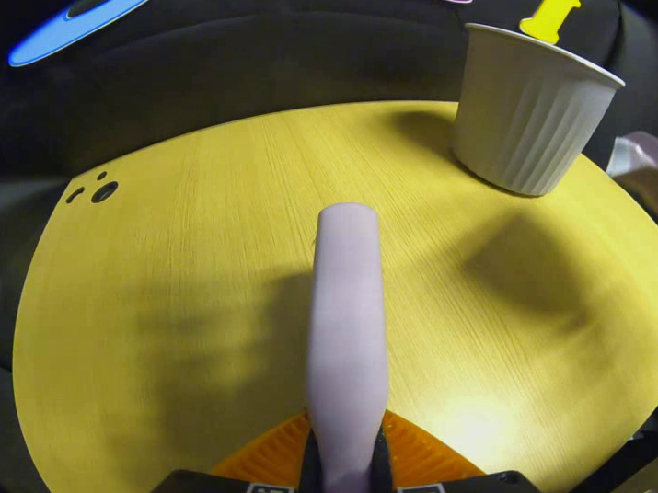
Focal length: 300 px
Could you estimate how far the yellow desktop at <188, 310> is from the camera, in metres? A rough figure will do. 0.21
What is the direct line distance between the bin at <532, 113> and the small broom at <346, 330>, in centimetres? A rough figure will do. 29
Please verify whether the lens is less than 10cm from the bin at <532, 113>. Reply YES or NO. NO
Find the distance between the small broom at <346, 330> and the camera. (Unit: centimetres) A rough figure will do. 11
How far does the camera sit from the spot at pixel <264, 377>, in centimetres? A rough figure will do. 18
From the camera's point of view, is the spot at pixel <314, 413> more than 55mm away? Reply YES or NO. YES
